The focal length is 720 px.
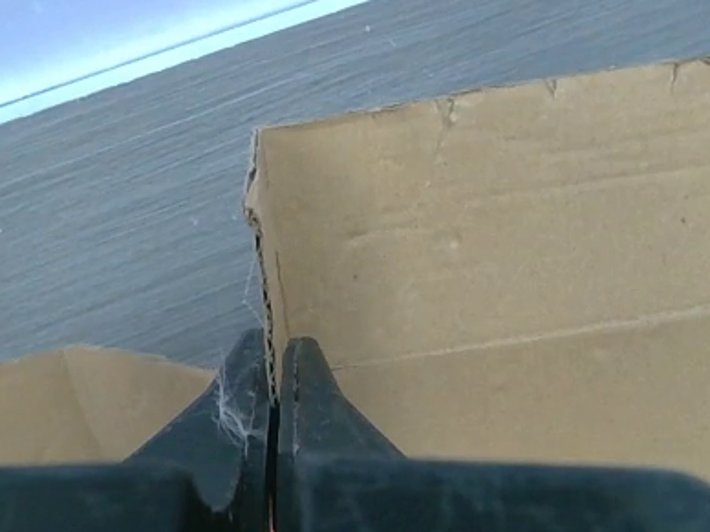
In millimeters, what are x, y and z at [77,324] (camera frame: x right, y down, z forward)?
(-141, 30, 352)

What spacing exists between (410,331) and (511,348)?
0.97 inches

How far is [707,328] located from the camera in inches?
7.13

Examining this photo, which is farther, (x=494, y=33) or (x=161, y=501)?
(x=494, y=33)

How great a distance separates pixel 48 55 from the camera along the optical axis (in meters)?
0.406

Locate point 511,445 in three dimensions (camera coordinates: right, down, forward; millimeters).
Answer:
(39, 45, 185)

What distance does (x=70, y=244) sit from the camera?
1.214 feet

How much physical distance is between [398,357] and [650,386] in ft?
0.209

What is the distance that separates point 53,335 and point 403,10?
0.275 metres

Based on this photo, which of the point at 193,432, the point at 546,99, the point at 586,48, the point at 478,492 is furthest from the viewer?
the point at 586,48

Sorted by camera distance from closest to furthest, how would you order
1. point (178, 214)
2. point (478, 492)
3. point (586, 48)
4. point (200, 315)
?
1. point (478, 492)
2. point (200, 315)
3. point (178, 214)
4. point (586, 48)

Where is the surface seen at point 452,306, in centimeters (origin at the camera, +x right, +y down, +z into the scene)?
(2.2, 0.9, 17.1)

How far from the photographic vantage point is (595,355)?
179 millimetres

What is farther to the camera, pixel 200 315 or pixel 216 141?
pixel 216 141

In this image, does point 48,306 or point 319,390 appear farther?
point 48,306

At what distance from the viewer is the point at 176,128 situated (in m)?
0.400

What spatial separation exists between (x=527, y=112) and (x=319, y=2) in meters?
0.311

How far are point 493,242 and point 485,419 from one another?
1.79 inches

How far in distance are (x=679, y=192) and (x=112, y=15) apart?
1.126 feet

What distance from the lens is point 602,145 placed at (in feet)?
0.533

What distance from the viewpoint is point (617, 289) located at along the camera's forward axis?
17.4 centimetres

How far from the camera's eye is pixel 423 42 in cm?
42.4

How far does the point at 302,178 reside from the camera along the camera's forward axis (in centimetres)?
16.0
